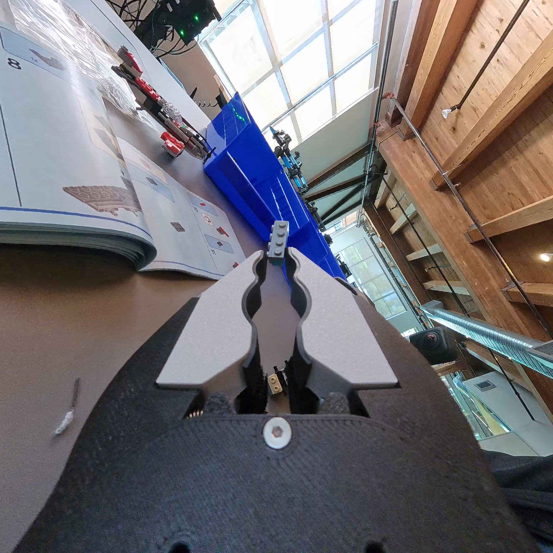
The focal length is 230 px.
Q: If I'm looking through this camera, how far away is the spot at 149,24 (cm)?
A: 113.0cm
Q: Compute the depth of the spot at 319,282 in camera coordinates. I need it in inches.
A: 4.1in
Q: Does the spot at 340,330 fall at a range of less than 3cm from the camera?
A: No
